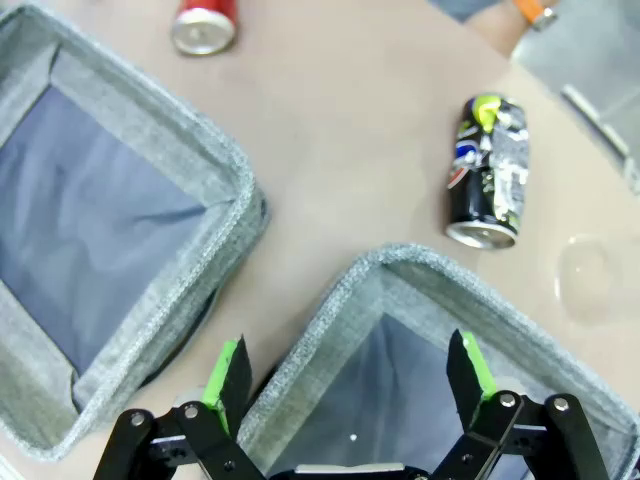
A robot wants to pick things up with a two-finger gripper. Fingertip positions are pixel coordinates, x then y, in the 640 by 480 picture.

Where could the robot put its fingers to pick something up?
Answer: [[419, 196], [520, 231]]

